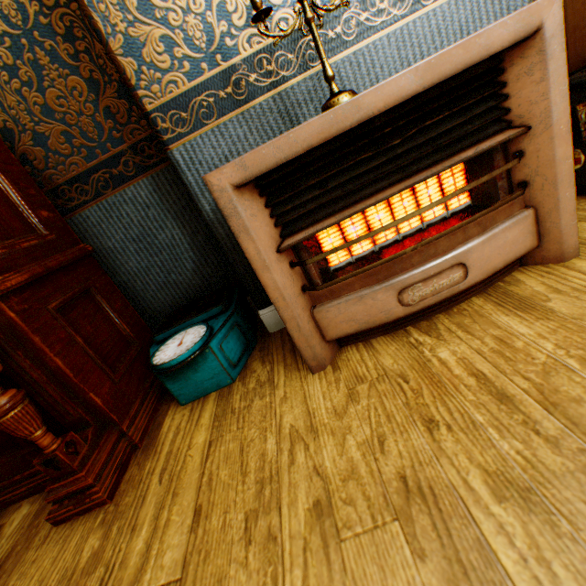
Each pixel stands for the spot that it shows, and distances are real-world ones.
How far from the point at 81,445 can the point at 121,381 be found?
33 cm

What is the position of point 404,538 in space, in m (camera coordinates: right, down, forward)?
(0.25, 0.56, 0.67)

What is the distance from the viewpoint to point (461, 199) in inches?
48.9

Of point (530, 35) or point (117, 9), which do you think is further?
point (117, 9)

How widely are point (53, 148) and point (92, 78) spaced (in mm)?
436

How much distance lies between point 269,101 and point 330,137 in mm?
599

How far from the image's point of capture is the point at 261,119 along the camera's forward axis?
137 cm

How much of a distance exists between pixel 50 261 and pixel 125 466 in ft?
3.33

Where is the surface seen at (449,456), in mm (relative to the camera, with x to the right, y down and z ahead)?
(413, 432, 775)

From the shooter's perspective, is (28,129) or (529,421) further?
(28,129)

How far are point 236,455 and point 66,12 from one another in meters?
2.18

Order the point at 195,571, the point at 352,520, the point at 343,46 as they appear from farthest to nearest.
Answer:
the point at 343,46, the point at 195,571, the point at 352,520

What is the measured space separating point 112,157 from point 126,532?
1789mm

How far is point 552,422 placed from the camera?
2.42 feet

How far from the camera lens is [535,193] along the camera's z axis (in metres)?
1.13

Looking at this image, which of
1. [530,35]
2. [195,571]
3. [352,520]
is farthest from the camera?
[530,35]

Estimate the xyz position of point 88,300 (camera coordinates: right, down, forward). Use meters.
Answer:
(-1.10, 0.04, 1.58)

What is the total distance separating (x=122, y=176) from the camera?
1.71 meters

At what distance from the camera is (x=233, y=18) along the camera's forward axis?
123 cm

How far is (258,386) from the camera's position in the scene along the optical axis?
139 centimetres

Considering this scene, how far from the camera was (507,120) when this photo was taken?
1.05m

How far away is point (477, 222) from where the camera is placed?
113 centimetres
